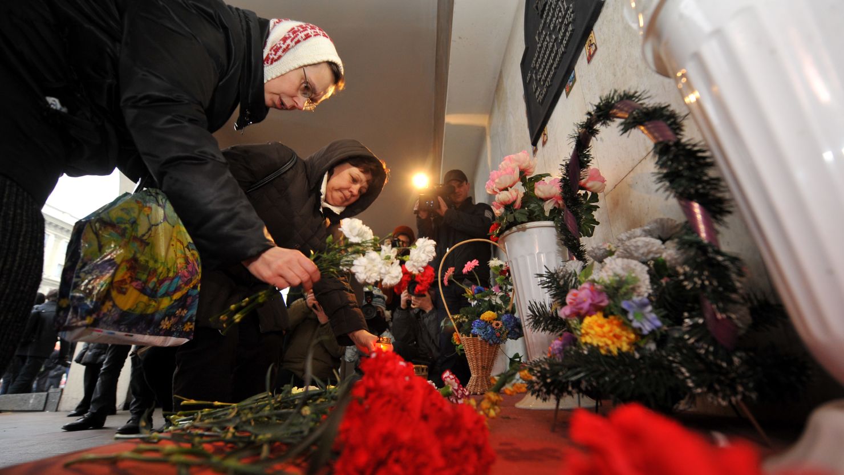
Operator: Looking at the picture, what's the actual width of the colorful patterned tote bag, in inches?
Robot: about 14.3 inches
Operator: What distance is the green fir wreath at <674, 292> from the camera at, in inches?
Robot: about 37.0 inches
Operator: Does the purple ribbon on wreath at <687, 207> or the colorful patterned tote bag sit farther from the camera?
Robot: the colorful patterned tote bag
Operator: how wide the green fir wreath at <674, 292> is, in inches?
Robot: about 15.4 inches
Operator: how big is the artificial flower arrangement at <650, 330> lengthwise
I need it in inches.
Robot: about 21.1 inches
